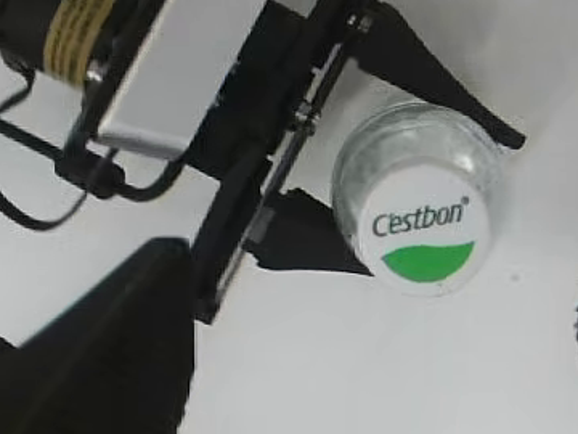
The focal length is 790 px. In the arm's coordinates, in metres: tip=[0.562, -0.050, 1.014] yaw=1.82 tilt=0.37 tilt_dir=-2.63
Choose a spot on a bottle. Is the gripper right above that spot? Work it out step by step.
Bottle: pixel (418, 172)
Where the gripper would land: (415, 209)
Error right in the picture ≈ 0.001 m
Error up in the picture ≈ 0.009 m
Picture right, in the arm's axes = (cos(yaw), sin(yaw)) = (cos(1.82), sin(1.82)) = (-0.247, 0.969)
Picture up, in the arm's axes = (-sin(yaw), cos(yaw)) = (-0.969, -0.247)
Move = error right * picture right + error up * picture up = 0.001 * (-0.247, 0.969) + 0.009 * (-0.969, -0.247) = (-0.009, -0.001) m
Target = tip + move = (0.562, -0.050) + (-0.009, -0.001) = (0.553, -0.051) m
Distance to move = sqrt((-0.009)^2 + (-0.001)^2) = 0.009 m
Lined up (within 0.02 m)? 0.009 < 0.02, so yes
